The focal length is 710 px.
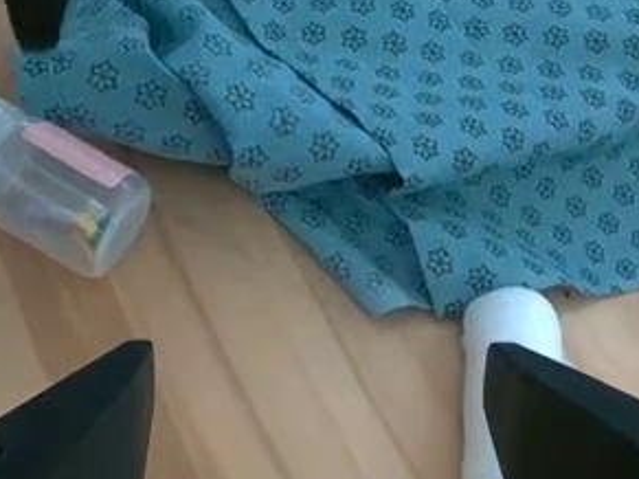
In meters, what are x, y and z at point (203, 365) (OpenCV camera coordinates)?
(-0.034, 0.037, 0.206)

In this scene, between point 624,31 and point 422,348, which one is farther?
point 624,31

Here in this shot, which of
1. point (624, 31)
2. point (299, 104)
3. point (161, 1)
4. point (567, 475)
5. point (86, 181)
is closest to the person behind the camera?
point (567, 475)

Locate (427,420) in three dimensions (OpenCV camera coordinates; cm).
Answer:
(3.3, 5.6, 22.2)

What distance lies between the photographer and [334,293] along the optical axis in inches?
9.29

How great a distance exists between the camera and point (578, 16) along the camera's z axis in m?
0.284

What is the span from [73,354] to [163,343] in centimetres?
2.6

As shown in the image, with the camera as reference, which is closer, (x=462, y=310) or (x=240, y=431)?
(x=240, y=431)

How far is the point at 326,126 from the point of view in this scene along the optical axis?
0.708ft

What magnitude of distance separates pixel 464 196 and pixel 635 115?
0.072 metres

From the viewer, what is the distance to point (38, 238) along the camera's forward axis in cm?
19.6

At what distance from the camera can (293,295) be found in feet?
0.757

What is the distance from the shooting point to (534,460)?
0.093m

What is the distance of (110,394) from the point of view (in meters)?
0.081

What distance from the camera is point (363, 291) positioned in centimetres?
23.2

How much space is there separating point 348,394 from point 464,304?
0.053m

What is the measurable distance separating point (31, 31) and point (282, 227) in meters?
0.115

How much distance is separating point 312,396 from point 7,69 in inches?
6.06

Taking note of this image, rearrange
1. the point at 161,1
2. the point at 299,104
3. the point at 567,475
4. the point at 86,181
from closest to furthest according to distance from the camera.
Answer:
the point at 567,475
the point at 86,181
the point at 299,104
the point at 161,1

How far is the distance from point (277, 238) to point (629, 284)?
0.144 meters

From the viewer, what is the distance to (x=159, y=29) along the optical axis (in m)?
0.232

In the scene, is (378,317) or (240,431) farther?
(378,317)

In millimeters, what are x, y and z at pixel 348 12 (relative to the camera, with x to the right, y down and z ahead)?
(10, -86, 271)
